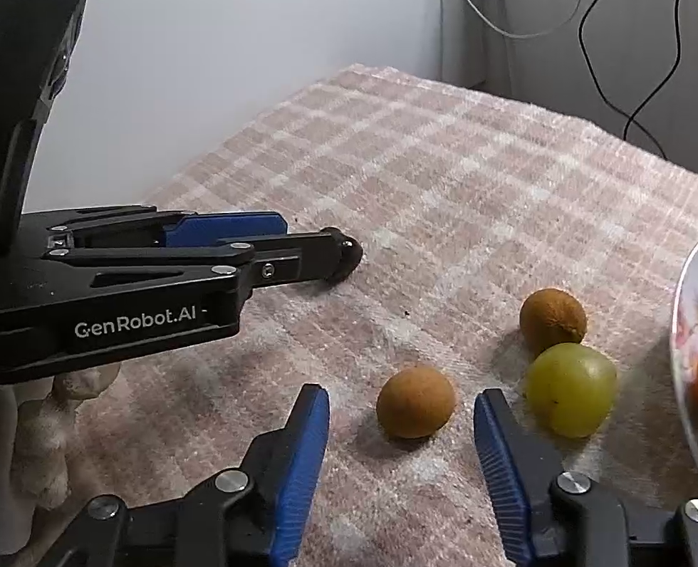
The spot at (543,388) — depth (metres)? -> About 0.136m from the camera.
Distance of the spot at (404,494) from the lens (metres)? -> Estimated at 0.140m.
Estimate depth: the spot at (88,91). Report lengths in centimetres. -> Approximately 27.7cm.
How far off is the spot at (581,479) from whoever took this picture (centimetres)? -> It's about 6.8cm away.
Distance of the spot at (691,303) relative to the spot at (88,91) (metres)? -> My estimate is 0.399m.
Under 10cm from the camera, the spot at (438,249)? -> no
